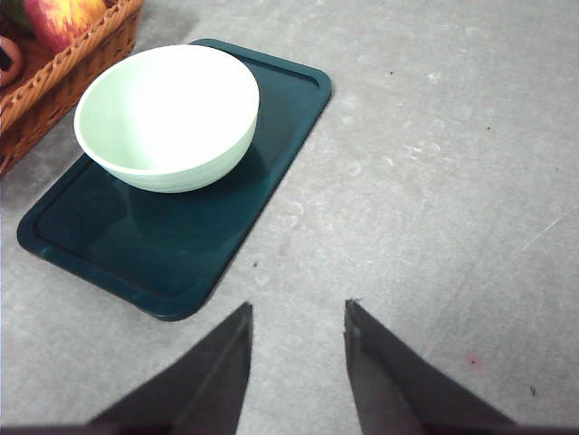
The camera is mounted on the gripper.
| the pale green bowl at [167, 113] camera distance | 35.2 cm |
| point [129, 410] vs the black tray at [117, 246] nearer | point [129, 410] |
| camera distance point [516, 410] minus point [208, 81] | -9.8 cm |
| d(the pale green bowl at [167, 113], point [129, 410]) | 31.7 cm |
